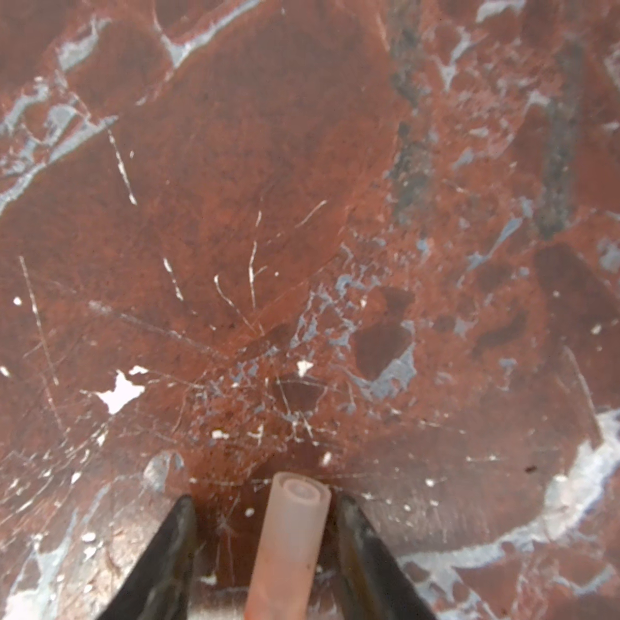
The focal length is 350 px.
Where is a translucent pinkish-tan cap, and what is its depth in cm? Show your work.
Position in the image: (299, 496)
Endpoints: (259, 544), (317, 556)
Size in pixels = √((317 − 259)² + (556 − 544)²) = 59 px
Real size ≈ 1.5 cm
Depth = focal length × real size ÷ size in pixels = 350 × 1.5 ÷ 59 = 8.9 cm
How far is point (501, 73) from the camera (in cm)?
9.9
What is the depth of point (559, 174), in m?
0.10
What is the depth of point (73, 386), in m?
0.10
